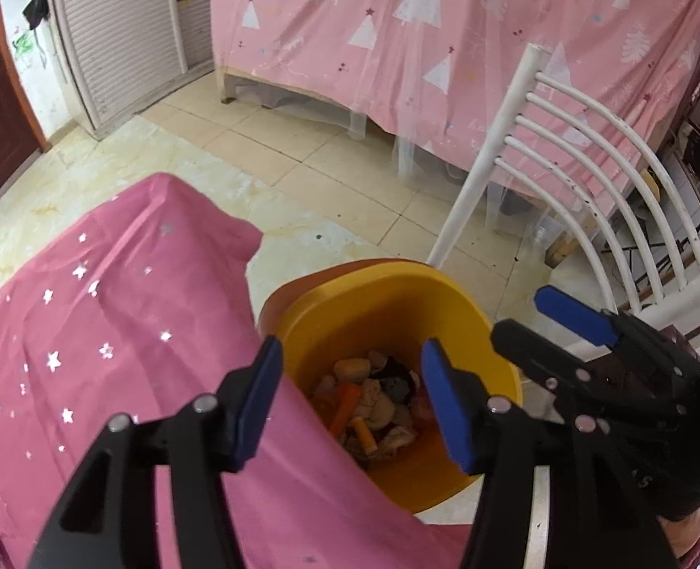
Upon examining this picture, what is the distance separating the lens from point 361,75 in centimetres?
101.3

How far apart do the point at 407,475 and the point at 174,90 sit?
7.877 feet

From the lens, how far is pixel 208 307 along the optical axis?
15.8 centimetres

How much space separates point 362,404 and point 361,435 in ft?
0.159

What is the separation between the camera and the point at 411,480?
281 millimetres

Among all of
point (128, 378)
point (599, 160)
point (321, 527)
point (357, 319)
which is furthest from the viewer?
point (599, 160)

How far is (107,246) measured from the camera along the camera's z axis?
0.540 feet

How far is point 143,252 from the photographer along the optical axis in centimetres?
16.6

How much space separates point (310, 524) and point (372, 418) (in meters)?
0.316

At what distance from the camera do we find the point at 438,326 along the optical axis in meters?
0.365

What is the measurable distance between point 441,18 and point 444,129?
436 mm

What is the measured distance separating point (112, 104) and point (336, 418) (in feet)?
7.008

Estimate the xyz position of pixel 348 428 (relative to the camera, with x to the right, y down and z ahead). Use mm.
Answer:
(-2, 206, 408)

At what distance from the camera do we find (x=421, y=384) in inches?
17.47

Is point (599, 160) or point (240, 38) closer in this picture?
point (599, 160)

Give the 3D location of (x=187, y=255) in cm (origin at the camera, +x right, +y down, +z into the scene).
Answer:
(-9.9, -1.7, 17.0)

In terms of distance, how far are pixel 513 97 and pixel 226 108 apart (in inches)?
67.03

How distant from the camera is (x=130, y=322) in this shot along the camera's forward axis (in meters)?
0.146

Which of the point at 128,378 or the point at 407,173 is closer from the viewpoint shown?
the point at 128,378

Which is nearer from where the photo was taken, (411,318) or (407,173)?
(411,318)

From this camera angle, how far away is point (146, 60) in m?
1.247

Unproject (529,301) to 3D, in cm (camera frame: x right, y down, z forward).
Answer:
(70.5, 7.4, 107.1)

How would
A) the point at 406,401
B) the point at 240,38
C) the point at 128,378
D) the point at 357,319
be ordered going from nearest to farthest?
the point at 128,378
the point at 357,319
the point at 406,401
the point at 240,38
